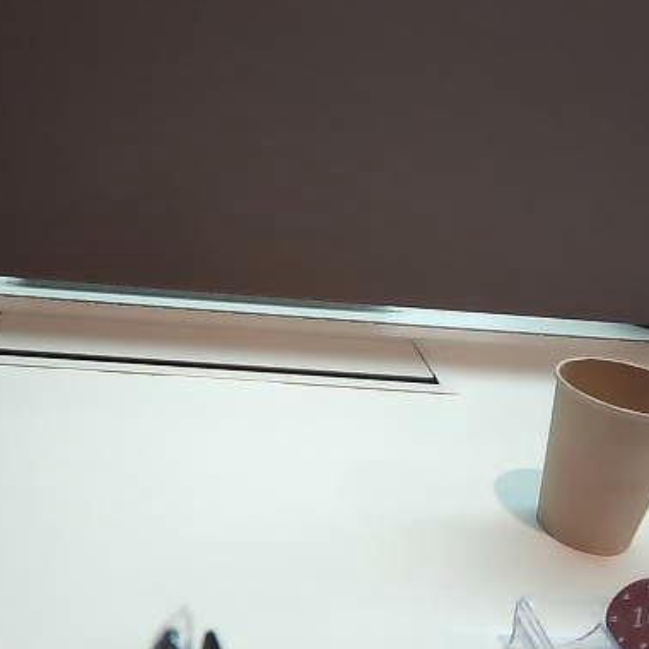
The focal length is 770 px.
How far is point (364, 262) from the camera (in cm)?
71.0
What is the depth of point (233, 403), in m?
0.562
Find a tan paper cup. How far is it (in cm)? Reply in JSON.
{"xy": [620, 417], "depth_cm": 39.3}
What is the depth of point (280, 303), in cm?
75.6
